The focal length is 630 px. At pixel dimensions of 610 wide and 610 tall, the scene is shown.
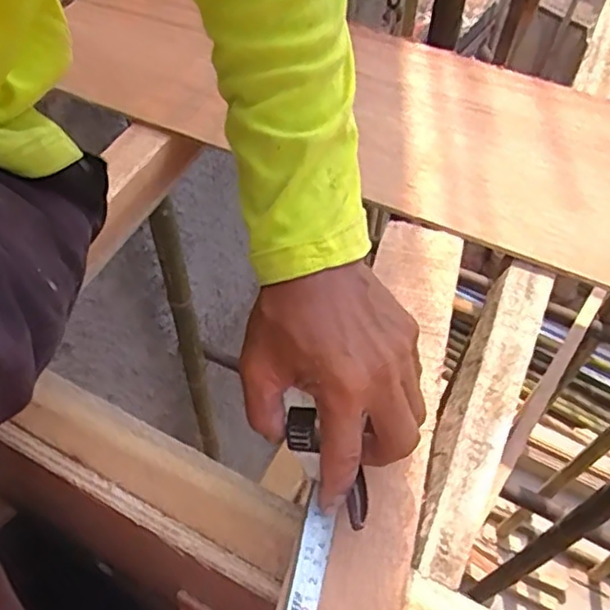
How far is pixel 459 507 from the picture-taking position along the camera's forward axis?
42.5 cm

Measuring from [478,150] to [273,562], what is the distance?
0.45 m

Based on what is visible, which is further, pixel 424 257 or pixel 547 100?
pixel 547 100

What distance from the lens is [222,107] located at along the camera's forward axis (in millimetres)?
639

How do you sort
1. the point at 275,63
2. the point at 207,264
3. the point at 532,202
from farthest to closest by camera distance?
the point at 207,264 → the point at 532,202 → the point at 275,63

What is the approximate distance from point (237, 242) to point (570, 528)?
54.30 inches

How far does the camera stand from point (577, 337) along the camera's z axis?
2.15 m

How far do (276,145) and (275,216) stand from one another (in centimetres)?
3.7

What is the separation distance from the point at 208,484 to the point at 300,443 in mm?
115

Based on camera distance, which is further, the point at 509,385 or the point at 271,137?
the point at 509,385

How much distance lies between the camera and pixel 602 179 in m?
0.61

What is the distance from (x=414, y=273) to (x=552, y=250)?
14.0 centimetres

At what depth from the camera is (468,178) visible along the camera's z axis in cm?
60.7

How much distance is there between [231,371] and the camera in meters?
2.05

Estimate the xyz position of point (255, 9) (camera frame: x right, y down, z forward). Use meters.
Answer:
(-0.025, -0.151, 0.323)

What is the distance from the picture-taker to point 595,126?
654 millimetres

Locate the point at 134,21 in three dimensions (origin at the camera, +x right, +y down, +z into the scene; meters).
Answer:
(-0.193, -0.322, 0.721)

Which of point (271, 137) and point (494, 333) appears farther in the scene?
point (494, 333)

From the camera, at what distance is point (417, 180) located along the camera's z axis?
607 millimetres

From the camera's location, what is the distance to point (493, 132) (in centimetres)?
65.2

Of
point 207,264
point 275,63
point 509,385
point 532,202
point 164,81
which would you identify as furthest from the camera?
point 207,264

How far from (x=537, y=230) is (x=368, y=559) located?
34.9 centimetres

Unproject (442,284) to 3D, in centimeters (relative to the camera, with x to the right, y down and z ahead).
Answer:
(10.7, -1.6, 49.2)
